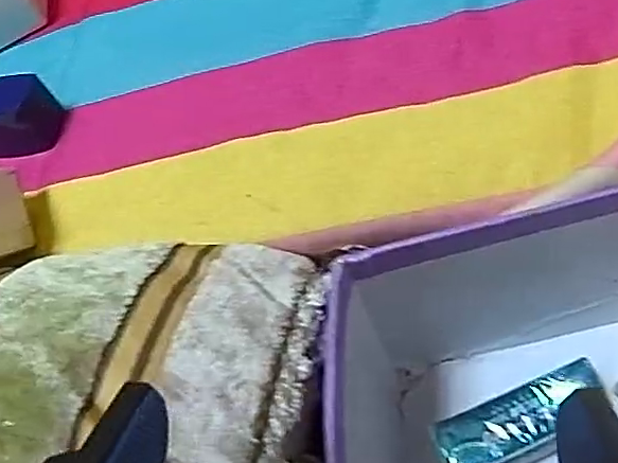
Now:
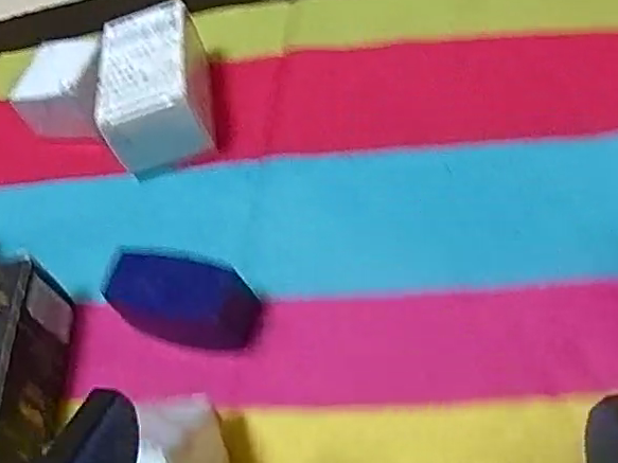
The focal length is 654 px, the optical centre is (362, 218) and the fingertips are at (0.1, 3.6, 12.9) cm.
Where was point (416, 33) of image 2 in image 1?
out of view
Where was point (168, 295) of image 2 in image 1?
out of view
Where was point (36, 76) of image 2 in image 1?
out of view
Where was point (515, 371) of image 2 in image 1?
[250, 118]
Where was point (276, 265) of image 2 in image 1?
[80, 84]
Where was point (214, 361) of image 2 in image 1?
[30, 158]
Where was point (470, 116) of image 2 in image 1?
out of view
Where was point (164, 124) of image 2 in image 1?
[3, 4]
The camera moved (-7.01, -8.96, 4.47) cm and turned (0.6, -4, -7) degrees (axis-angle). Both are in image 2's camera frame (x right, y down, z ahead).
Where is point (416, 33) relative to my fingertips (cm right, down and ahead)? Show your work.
In image 1: out of view, so can't triangulate
Depth by eye ≈ 30.1 cm
Right of the camera ≈ 2.5 cm
Down from the camera ≈ -8.8 cm
From the fingertips = (right, down, depth) - fingertips = (2.5, -8.8, 30.1) - (0.1, 3.6, 12.9) = (2.4, -12.4, 17.2) cm
Would closing now pinch that exact spot? no
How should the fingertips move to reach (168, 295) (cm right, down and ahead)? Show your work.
In image 1: out of view, so can't triangulate
Depth by eye ≈ 21.0 cm
Right of the camera ≈ -6.5 cm
Down from the camera ≈ 2.5 cm
From the fingertips = (right, down, depth) - fingertips = (-6.5, 2.5, 21.0) - (0.1, 3.6, 12.9) = (-6.6, -1.1, 8.1) cm
Would closing now pinch that exact spot? no
